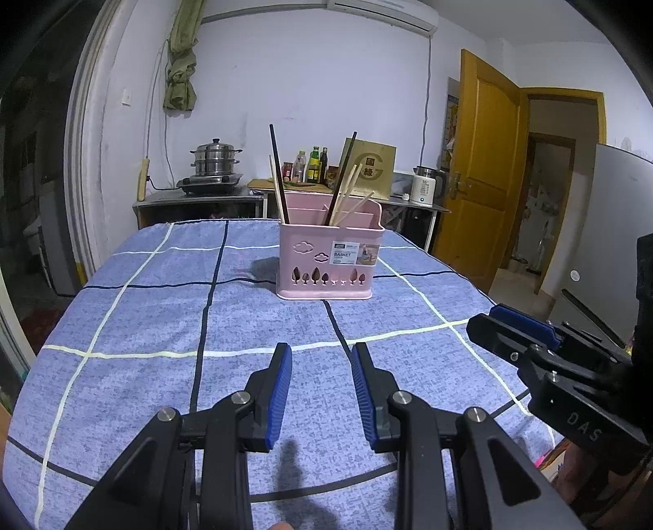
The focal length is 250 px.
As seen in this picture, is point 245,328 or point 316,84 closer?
point 245,328

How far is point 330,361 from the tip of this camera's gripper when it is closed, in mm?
138

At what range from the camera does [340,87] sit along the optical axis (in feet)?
4.351

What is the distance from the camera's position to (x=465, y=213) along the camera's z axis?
4.951 feet

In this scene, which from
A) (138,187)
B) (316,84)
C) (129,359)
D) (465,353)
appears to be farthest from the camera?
(316,84)

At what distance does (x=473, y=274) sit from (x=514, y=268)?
6.101ft

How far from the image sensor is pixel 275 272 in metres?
0.426

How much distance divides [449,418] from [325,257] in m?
0.291

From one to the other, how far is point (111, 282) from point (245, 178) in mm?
1421

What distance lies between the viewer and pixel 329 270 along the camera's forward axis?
356 millimetres

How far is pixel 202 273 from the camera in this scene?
0.394 metres

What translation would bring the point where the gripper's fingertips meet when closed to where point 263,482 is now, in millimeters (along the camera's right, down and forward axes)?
(-44, 109, 7)

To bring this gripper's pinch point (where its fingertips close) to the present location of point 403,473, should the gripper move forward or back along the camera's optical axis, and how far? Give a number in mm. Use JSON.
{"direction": "back", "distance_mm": 82}

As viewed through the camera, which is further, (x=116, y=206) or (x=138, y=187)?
(x=138, y=187)

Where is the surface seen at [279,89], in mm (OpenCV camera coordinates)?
(-298, -1309, 1283)

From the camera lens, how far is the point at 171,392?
0.189 metres

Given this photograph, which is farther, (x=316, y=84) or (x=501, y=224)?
(x=501, y=224)

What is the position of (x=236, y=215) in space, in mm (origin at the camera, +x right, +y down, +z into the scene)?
(-470, -376, 1266)

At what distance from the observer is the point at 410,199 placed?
1.410 meters

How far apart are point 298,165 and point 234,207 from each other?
0.573 m

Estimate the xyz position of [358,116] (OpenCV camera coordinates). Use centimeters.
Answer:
(24.2, -117.9, 145.1)

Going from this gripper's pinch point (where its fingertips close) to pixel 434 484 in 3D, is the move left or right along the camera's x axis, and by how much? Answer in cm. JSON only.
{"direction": "right", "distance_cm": 2.6}

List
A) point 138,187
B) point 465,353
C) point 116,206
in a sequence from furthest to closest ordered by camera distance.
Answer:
point 138,187, point 116,206, point 465,353

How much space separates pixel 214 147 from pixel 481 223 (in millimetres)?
1867

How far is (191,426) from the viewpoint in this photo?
0.064 meters

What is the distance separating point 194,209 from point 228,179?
294mm

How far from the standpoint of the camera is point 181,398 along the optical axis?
186 millimetres
